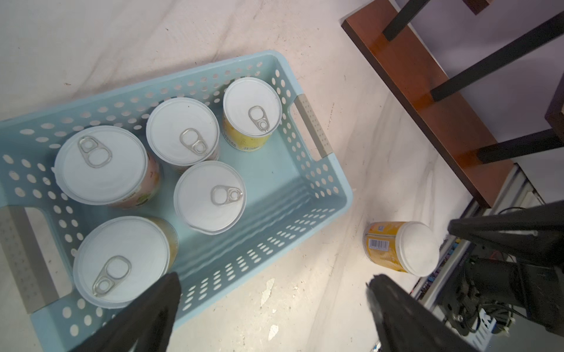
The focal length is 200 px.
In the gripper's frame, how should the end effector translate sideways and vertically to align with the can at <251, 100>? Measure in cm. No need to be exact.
left 3 cm; up 5 cm
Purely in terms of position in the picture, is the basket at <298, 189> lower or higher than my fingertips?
higher
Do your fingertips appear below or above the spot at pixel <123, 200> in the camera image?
below
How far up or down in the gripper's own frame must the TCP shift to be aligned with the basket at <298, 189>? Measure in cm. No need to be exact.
down 7 cm
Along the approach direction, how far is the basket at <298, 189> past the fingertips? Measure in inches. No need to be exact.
8 in
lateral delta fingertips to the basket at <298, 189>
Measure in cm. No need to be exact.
right 3 cm
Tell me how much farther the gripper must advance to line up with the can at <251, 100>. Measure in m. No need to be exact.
0.20 m
